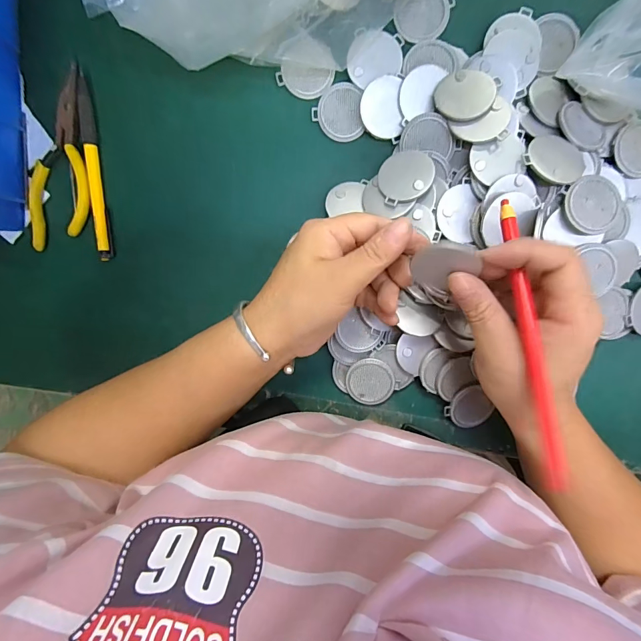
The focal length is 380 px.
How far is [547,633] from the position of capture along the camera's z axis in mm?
141

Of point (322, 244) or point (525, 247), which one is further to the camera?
point (322, 244)

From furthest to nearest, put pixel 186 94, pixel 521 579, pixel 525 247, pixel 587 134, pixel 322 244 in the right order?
pixel 186 94
pixel 587 134
pixel 322 244
pixel 525 247
pixel 521 579

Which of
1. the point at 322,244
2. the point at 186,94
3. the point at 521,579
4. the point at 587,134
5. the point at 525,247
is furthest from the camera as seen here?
the point at 186,94

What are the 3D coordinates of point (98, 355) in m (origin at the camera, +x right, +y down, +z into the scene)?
(-0.184, 0.030, 0.323)

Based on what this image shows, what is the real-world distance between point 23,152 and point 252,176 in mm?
185

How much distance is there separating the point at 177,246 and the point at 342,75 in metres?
0.186

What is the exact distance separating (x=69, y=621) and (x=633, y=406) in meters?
0.389

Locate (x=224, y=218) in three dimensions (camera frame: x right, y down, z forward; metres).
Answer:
(-0.078, -0.084, 0.319)

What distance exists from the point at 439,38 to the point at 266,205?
17.9 cm

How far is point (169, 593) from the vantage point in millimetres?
140

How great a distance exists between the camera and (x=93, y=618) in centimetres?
13.4

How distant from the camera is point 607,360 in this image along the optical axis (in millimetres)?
300

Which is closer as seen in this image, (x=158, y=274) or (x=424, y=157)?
(x=424, y=157)

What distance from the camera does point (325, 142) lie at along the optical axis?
30.3cm

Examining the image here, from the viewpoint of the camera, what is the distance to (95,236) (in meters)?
0.320

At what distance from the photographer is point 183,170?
314 millimetres

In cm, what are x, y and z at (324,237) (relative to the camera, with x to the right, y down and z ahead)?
(0.3, -4.9, 22.8)

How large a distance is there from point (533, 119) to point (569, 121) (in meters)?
0.025

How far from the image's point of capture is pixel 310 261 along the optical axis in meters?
0.221

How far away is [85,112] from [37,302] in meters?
0.159

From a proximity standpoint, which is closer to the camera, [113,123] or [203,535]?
[203,535]

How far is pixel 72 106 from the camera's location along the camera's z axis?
31.0cm
